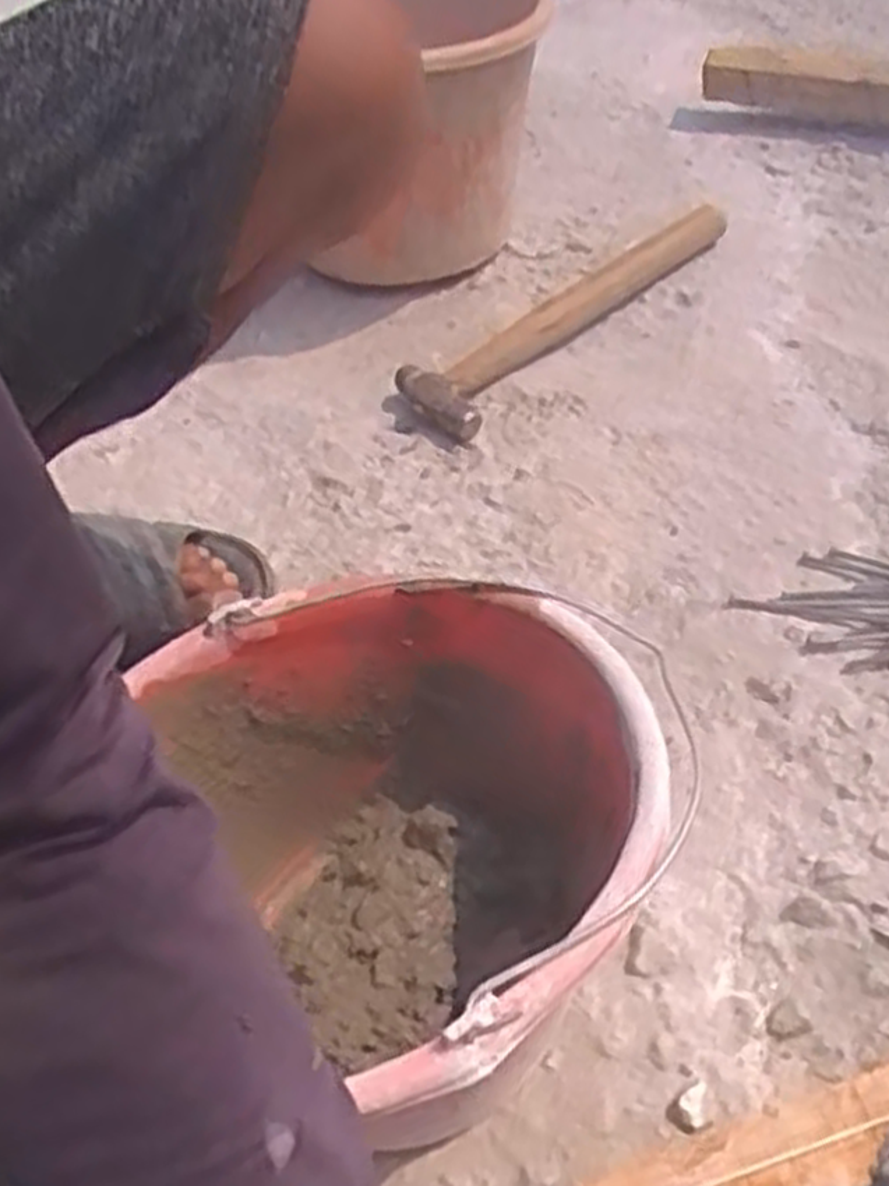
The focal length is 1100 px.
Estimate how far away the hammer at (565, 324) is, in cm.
90.8
